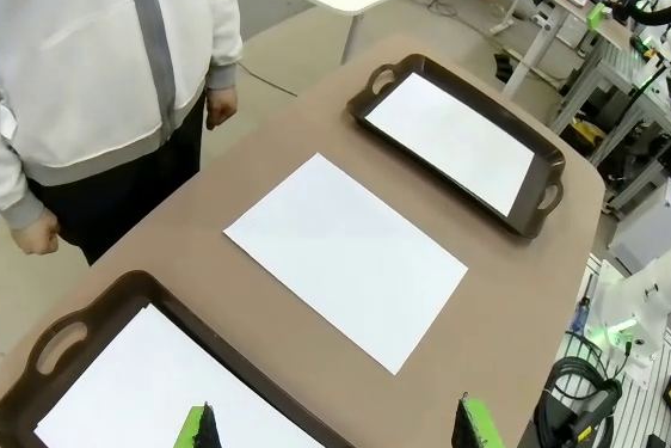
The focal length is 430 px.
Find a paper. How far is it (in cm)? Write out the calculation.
Pixel: (334, 245)
Opposite edges: (271, 192), (431, 321)
Apparent size = √((431 - 271)² + (321 - 192)²) = 206 px
Physical size ≈ 29.3 cm
Depth = focal length × physical size / apparent size = 430 × 29.3 / 206 = 61.2 cm
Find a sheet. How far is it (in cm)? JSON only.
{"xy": [467, 147], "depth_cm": 73.9}
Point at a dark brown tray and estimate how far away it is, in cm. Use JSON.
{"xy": [37, 390], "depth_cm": 42.7}
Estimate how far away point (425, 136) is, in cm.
72.7
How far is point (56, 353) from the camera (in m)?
0.454
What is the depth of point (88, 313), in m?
0.466
